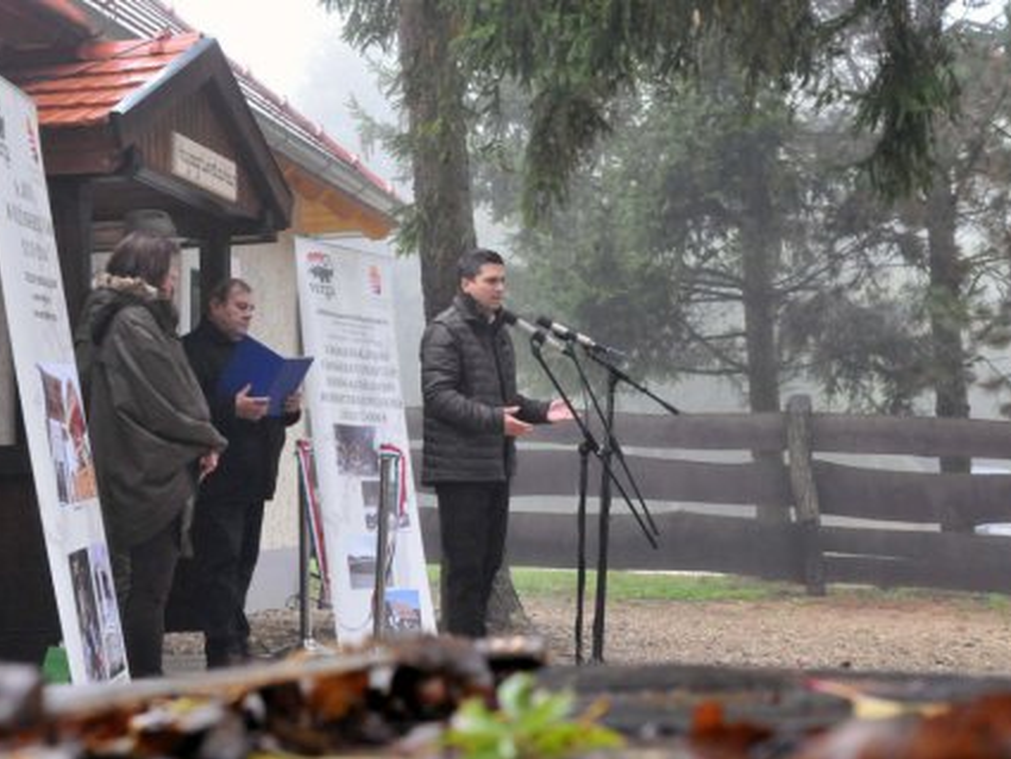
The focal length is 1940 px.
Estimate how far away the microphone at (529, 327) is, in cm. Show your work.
Edges: (499, 312), (564, 350)
Actual span across the line of sight ≈ 28.9 cm
Apparent span = √((564 − 499)² + (350 − 312)²) = 75 px
Distance = focal length × actual span / apparent span = 1940 × 28.9 / 75 = 747.5 cm
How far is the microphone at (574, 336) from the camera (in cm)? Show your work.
Edges: (535, 319), (622, 362)
Actual span across the line of sight ≈ 36.2 cm
Apparent span = √((622 − 535)² + (362 − 319)²) = 97 px
Distance = focal length × actual span / apparent span = 1940 × 36.2 / 97 = 724.0 cm
